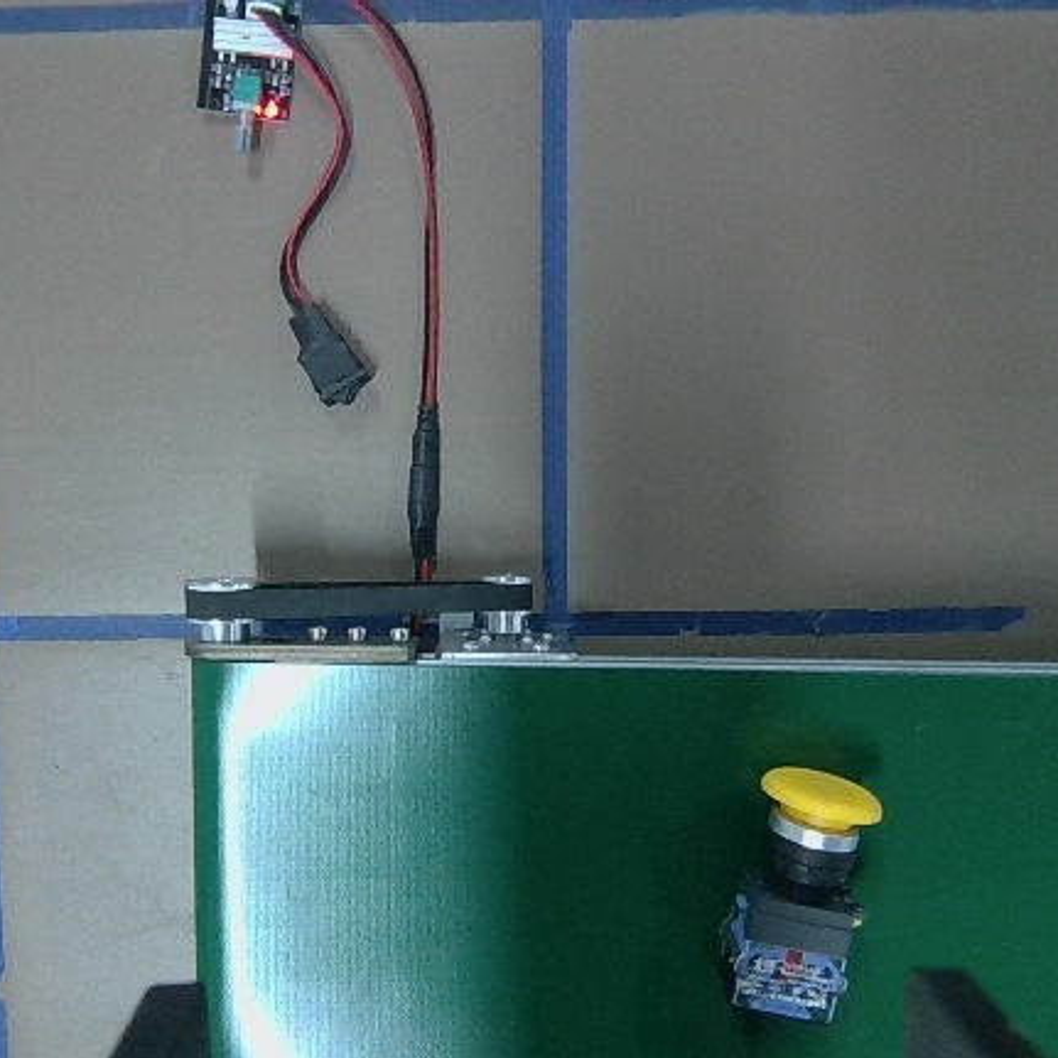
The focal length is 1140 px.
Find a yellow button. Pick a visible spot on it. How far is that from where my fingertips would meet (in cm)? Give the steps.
Where the fingertips would meet: at (546, 1002), depth ≈ 16.0 cm
Yellow button: at (821, 799), depth ≈ 37.3 cm
Forward = object depth - fingertip depth = 37.3 - 16.0 = 21.3 cm
Right of the fingertips ≈ 10.6 cm
Down from the fingertips ≈ 1.0 cm
Straight-line distance = sqrt(forward^2 + right^2 + down^2) = sqrt(21.3^2 + 10.6^2 + 1.0^2) = 23.8 cm
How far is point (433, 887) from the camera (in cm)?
39.7
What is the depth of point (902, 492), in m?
0.45
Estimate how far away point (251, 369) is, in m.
0.45
